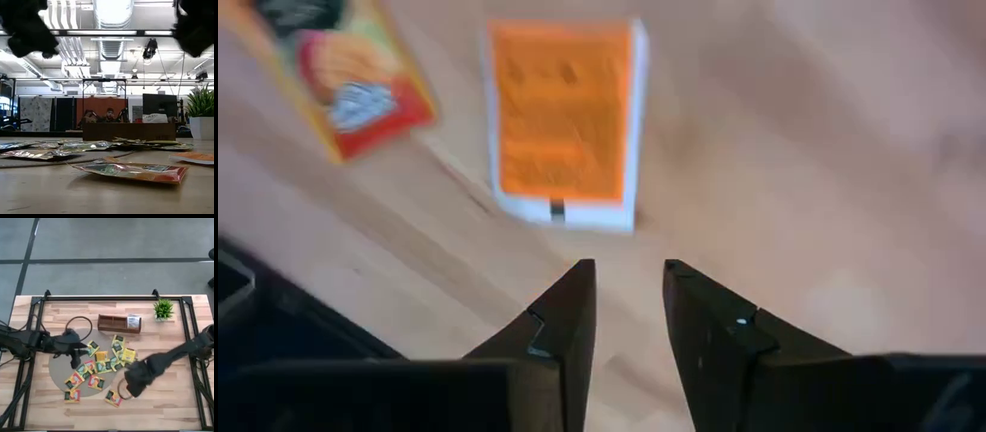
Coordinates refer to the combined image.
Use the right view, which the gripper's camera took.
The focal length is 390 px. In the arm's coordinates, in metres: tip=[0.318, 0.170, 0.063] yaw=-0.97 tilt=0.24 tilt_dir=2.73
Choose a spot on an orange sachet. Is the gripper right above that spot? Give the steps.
Orange sachet: at (563, 120)
Spot straight below the gripper: (658, 184)
Offset right in the picture ≈ -0.040 m
Offset up in the picture ≈ 0.027 m
Picture right, in the arm's axes = (cos(yaw), sin(yaw)) = (cos(-0.97), sin(-0.97)) = (0.565, -0.825)
Picture up, in the arm's axes = (-sin(yaw), cos(yaw)) = (0.825, 0.565)
Move = offset right · picture right + offset up · picture up = -0.040 · (0.565, -0.825) + 0.027 · (0.825, 0.565) = (0.000, 0.048) m
Target = tip + move = (0.318, 0.170) + (0.000, 0.048) = (0.318, 0.218) m
Distance to move = √(0.000² + 0.048²) = 0.048 m
Lined up (within 0.02 m)? 0.048 ≥ 0.02, so no
